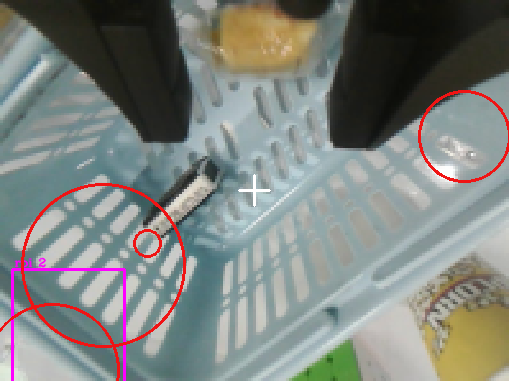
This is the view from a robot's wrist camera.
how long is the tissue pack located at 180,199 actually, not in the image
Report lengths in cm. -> 8.4cm.
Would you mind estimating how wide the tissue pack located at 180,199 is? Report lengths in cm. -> 3.0cm.
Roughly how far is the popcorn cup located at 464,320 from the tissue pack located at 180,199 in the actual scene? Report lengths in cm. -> 24.8cm.
